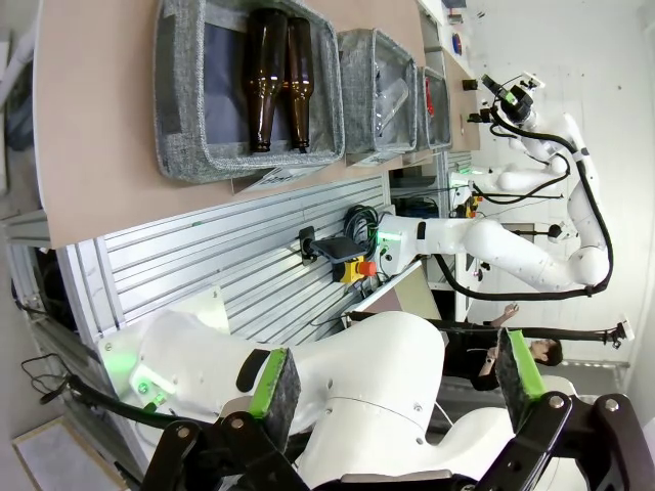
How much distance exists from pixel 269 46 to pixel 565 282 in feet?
2.822

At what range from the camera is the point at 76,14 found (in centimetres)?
24.2

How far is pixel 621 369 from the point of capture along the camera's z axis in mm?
2782

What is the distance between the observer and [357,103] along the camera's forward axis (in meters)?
0.579

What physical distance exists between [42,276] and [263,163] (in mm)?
908

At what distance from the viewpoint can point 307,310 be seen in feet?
2.873

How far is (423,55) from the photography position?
1125 millimetres

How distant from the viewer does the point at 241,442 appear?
0.294 ft

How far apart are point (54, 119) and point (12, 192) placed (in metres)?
0.820

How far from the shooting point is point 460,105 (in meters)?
2.051

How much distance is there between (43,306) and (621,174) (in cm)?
368.1

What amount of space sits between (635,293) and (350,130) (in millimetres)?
3342

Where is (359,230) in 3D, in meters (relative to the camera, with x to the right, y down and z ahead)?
(0.092, -0.058, 1.053)

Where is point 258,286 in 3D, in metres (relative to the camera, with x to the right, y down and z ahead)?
(-0.136, 0.071, 0.721)

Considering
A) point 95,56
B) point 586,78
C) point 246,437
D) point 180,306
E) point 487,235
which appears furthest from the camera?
point 586,78

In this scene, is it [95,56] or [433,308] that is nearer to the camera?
[95,56]

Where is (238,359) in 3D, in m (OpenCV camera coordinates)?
(-0.106, 0.131, 0.425)

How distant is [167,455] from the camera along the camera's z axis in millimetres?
83

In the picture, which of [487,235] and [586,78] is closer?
[487,235]

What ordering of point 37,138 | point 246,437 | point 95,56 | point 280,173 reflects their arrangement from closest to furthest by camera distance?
point 246,437
point 37,138
point 95,56
point 280,173

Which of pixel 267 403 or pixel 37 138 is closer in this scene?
pixel 267 403

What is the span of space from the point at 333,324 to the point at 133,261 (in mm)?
599

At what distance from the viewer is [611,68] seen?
6.896ft
